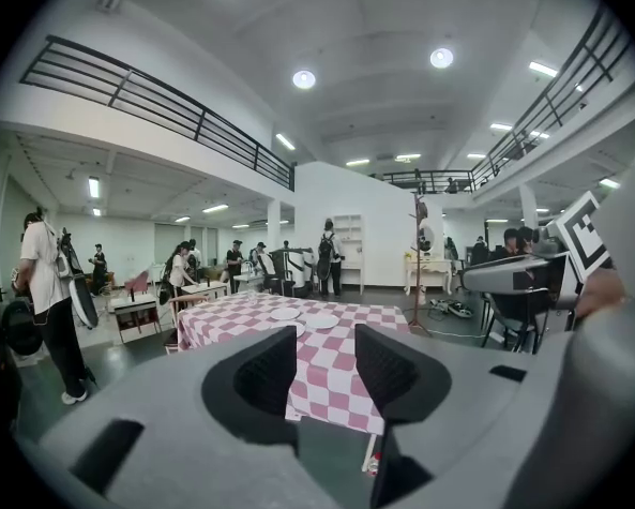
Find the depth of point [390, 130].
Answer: Maybe 519.5 centimeters.
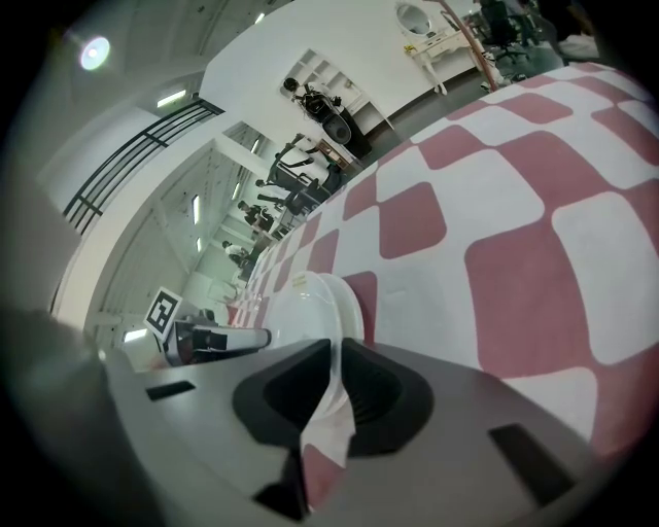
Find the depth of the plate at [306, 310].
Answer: Maybe 16.0 centimeters.
